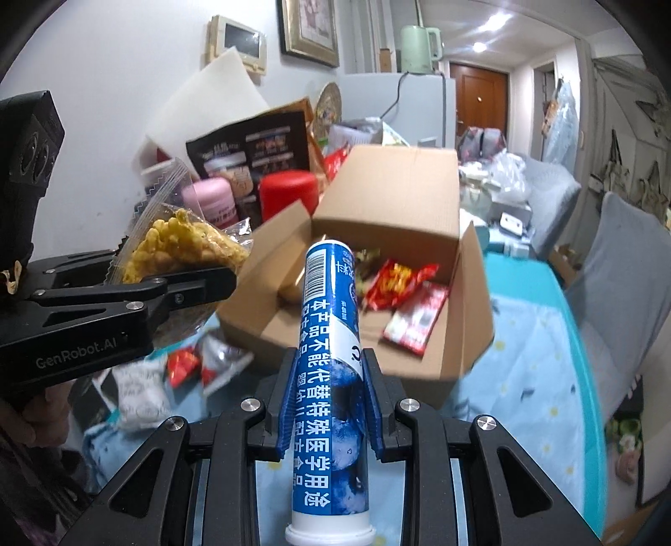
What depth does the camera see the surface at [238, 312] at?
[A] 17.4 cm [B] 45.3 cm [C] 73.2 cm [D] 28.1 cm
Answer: [D] 28.1 cm
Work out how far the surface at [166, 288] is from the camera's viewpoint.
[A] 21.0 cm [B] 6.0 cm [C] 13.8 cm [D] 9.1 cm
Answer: [D] 9.1 cm
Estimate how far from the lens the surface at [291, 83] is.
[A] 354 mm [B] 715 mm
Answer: [B] 715 mm
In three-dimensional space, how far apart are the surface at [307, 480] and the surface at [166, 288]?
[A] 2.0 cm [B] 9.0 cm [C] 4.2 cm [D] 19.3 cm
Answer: [B] 9.0 cm
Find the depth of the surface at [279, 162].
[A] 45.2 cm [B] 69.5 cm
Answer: [A] 45.2 cm
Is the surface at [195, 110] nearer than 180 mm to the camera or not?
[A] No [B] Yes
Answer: [A] No
